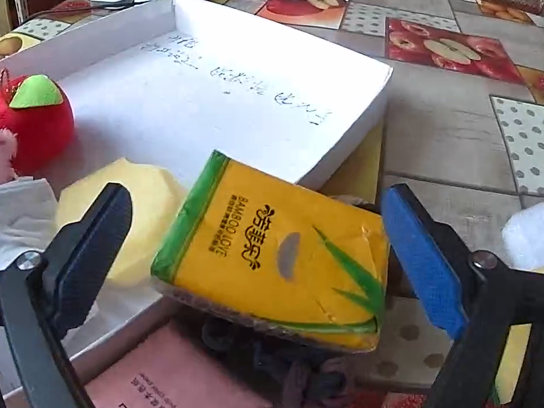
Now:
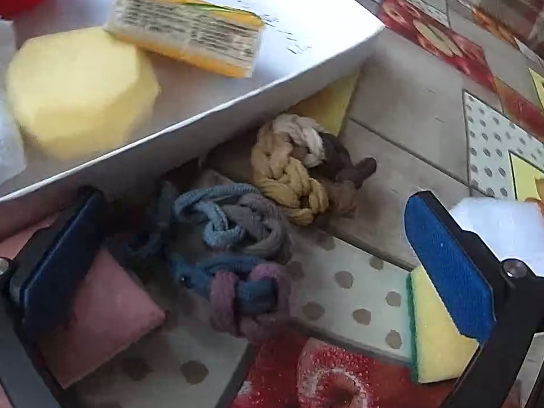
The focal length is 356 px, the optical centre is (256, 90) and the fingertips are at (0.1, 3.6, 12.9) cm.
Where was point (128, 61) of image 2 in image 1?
[160, 183]
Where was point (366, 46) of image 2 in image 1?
[383, 91]
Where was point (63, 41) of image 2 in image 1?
[96, 181]
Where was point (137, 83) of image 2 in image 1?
[174, 201]
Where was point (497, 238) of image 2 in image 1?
out of view
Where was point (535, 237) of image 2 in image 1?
out of view
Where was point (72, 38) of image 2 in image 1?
[103, 175]
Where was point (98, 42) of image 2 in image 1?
[127, 172]
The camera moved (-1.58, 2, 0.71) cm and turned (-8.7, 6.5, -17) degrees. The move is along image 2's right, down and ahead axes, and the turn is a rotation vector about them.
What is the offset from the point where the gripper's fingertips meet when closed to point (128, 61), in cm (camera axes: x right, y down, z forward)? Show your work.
Match in image 1: (160, 183)
Lens distortion: too large to triangulate
Estimated depth ≈ 14.6 cm
Right of the camera ≈ -5.5 cm
Down from the camera ≈ -1.2 cm
Offset = (right, down, depth) - fingertips = (-5.5, -1.2, 14.6) - (0.1, 3.6, 12.9) = (-5.6, -4.8, 1.7) cm
Would the fingertips close on that exact spot? no
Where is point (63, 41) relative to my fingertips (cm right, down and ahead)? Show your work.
Match in image 1: (96, 181)
Lens distortion: too large to triangulate
Estimated depth ≈ 14.6 cm
Right of the camera ≈ -9.0 cm
Down from the camera ≈ -2.2 cm
Offset = (right, down, depth) - fingertips = (-9.0, -2.2, 14.6) - (0.1, 3.6, 12.9) = (-9.1, -5.8, 1.7) cm
Would the fingertips close on that exact spot? no
